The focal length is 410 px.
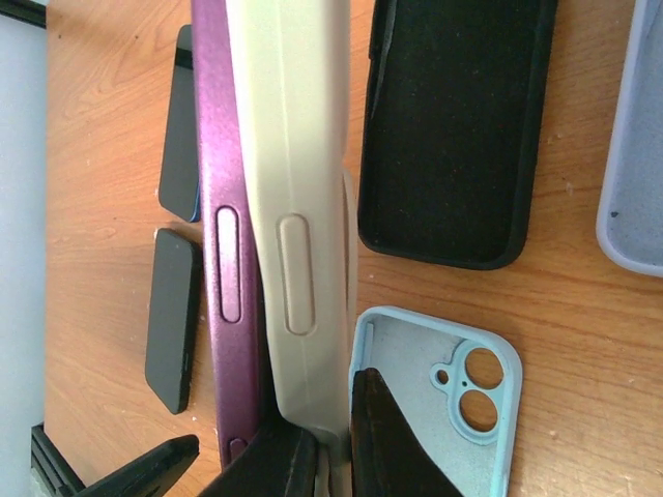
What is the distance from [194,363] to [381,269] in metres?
0.201

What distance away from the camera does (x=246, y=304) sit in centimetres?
5.9

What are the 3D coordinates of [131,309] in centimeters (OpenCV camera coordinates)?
(-20.5, 6.4, 41.3)

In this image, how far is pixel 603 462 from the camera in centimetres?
13.5

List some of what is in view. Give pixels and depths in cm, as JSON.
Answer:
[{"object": "cream silicone phone case", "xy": [295, 207], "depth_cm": 5.0}]

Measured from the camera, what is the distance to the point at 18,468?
0.705 metres

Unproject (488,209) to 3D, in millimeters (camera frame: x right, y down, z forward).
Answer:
(61, -14, 157)

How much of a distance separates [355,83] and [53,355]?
0.662 metres

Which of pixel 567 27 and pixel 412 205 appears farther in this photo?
pixel 412 205

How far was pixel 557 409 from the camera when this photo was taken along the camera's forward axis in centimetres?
14.4

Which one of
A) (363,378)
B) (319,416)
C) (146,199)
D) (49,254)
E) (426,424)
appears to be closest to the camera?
(319,416)

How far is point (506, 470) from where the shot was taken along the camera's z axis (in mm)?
153

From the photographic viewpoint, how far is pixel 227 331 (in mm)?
61

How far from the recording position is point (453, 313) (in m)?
0.172

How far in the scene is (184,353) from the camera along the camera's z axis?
1.043 feet

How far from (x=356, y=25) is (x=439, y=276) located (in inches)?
5.36

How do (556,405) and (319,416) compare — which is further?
(556,405)

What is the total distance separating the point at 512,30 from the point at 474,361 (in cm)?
12.9
